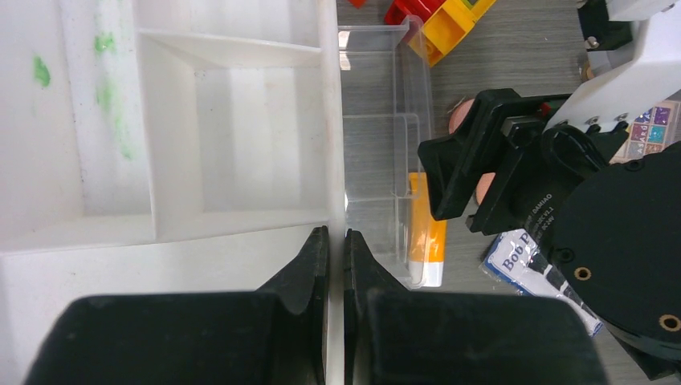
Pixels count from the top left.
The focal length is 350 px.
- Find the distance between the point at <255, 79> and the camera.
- 15.1cm
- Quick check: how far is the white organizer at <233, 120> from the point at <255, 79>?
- 2.0cm
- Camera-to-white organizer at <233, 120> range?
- 15.3cm
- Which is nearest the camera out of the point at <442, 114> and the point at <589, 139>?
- the point at <589, 139>
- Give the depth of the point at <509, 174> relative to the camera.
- 19.3cm
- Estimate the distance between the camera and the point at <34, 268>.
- 15.4cm
